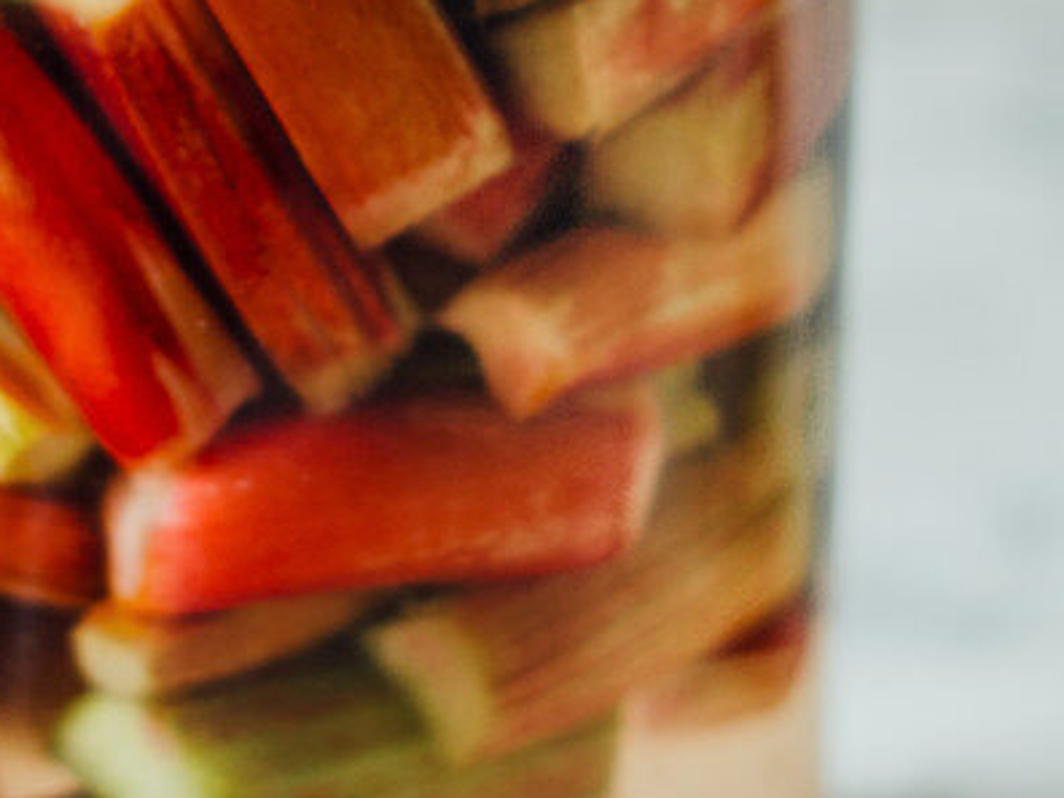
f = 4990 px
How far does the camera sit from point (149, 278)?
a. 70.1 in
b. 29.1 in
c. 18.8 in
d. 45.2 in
c
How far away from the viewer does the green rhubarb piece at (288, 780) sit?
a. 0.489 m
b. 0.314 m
a
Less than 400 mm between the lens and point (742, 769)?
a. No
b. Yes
a
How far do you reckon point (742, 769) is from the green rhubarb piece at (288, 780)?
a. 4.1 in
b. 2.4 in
b
